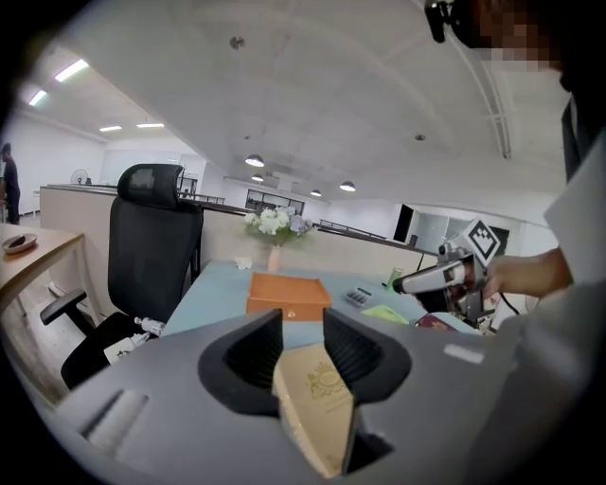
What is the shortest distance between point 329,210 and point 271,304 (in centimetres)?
727.4

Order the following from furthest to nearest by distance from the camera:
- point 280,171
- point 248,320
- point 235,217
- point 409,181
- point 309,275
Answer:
point 280,171, point 409,181, point 309,275, point 235,217, point 248,320

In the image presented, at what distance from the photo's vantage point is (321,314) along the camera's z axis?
40.0cm

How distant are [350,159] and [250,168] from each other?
424.2 centimetres

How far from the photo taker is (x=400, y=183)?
358.2 cm

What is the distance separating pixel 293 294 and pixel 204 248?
49.3cm

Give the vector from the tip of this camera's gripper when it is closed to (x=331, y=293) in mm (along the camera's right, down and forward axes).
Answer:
(108, 181, 487)

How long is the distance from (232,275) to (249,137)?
491.8 centimetres

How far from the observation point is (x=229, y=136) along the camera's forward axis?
3.66m

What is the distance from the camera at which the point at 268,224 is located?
540 mm

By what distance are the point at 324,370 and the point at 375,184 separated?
530.2 cm

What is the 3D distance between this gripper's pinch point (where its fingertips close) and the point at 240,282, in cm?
47.8

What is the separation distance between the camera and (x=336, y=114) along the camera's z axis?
2512 millimetres

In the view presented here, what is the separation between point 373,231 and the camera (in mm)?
4905

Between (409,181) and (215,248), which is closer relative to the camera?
(215,248)

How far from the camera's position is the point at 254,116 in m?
2.83

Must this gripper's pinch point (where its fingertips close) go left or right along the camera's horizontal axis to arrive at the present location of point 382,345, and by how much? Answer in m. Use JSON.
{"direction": "right", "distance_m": 0.026}

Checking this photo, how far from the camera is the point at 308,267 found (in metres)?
0.79

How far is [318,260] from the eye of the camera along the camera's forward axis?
2.624ft

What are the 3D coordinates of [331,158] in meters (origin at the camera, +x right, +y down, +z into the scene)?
(0.904, -2.790, 4.444)

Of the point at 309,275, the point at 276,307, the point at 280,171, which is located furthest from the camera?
the point at 280,171

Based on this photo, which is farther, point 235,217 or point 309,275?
point 309,275

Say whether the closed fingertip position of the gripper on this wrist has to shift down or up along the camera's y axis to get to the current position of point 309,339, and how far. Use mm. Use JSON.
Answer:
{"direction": "down", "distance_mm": 207}

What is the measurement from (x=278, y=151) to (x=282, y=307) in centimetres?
538.3

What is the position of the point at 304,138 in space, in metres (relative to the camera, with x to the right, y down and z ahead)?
(-0.030, -2.967, 3.651)

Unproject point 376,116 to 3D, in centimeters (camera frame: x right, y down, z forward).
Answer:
(151.1, -262.7, 227.9)

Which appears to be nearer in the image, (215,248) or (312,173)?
(215,248)
